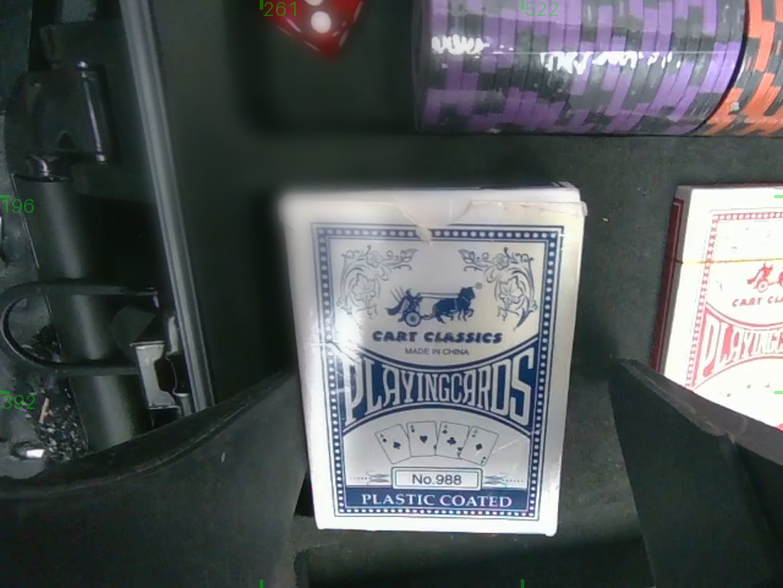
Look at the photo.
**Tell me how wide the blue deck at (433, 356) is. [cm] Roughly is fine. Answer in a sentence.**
My estimate is 6 cm.

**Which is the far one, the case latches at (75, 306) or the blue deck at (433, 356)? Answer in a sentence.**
The case latches lie farther out.

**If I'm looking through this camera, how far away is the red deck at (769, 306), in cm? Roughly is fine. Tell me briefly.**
Roughly 15 cm from the viewpoint.

